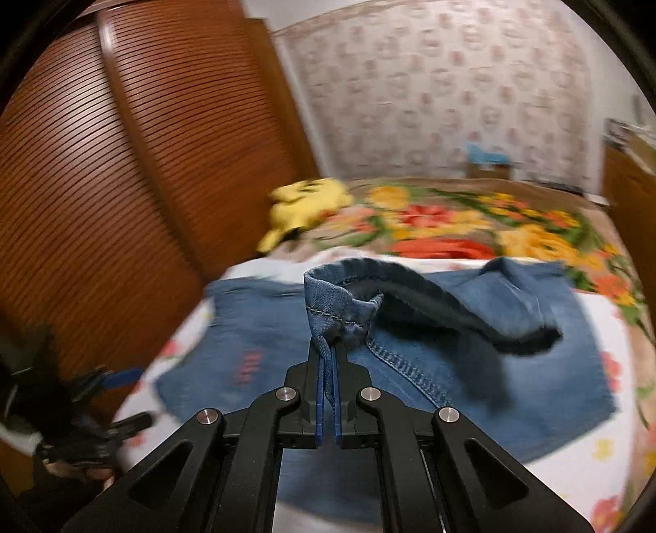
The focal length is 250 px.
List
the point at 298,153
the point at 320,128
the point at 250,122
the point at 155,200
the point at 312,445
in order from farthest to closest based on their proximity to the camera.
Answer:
the point at 320,128 > the point at 298,153 > the point at 250,122 > the point at 155,200 > the point at 312,445

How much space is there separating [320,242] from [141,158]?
75.1 cm

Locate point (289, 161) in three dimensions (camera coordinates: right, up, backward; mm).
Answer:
(-220, 563, -1200)

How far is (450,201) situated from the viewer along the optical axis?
3.644ft

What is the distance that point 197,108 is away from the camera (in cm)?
73.9

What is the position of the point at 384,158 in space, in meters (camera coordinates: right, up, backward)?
(0.387, 0.901, -1.842)

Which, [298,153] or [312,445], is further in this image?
[298,153]

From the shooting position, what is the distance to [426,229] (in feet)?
3.111

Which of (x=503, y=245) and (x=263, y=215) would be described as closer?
(x=503, y=245)

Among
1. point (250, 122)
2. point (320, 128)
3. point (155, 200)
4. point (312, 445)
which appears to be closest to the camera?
point (312, 445)

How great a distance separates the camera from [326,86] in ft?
5.469

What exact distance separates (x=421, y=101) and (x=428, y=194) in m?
0.825

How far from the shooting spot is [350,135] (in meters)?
1.859

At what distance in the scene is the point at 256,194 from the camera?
105.6cm

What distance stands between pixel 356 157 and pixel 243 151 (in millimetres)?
1212

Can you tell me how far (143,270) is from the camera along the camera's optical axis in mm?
679

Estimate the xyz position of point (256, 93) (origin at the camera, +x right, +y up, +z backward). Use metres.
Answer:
(-0.353, 0.835, -0.953)

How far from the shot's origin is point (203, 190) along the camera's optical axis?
33.07 inches

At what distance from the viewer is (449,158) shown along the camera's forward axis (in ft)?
5.218

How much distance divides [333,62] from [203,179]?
151.9 cm

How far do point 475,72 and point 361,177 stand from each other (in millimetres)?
1262

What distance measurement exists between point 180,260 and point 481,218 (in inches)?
45.19

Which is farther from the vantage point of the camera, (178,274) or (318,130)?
(318,130)
